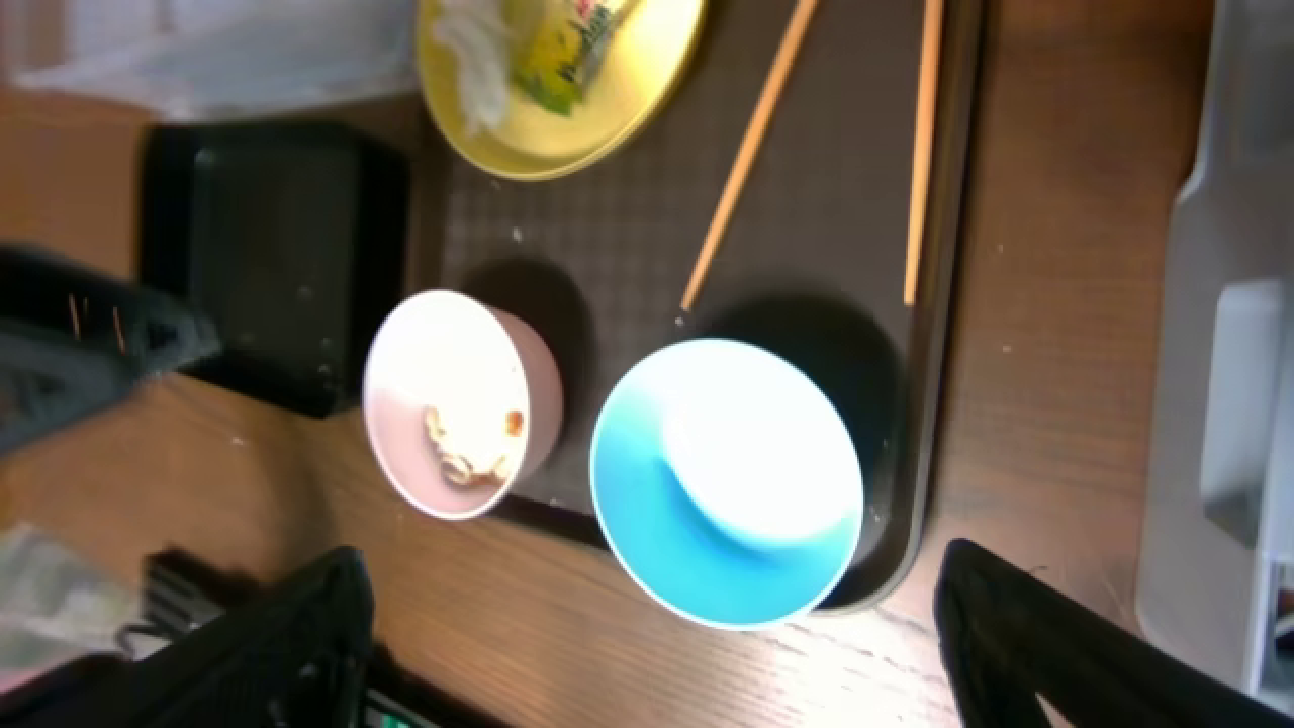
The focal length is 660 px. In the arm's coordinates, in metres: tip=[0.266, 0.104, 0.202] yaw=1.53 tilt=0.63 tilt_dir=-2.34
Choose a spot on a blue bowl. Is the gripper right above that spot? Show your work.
Blue bowl: at (734, 585)
Spot straight below the gripper: (880, 433)
Offset right in the image ~ -0.057 m
Offset up in the image ~ -0.068 m
Image right, in the arm's axes = (cos(yaw), sin(yaw)) = (cos(1.53), sin(1.53)) = (0.041, 0.999)
Image up, in the arm's axes = (-sin(yaw), cos(yaw)) = (-0.999, 0.041)
Move = offset right * image right + offset up * image up = -0.057 * (0.041, 0.999) + (-0.068) * (-0.999, 0.041) = (0.066, -0.060) m
Target = tip + move = (0.266, 0.104) + (0.066, -0.060) = (0.332, 0.044) m
Length of the move = sqrt(0.066**2 + (-0.060)**2) = 0.089 m
Lined up (within 0.02 m)? 0.089 >= 0.02, so no
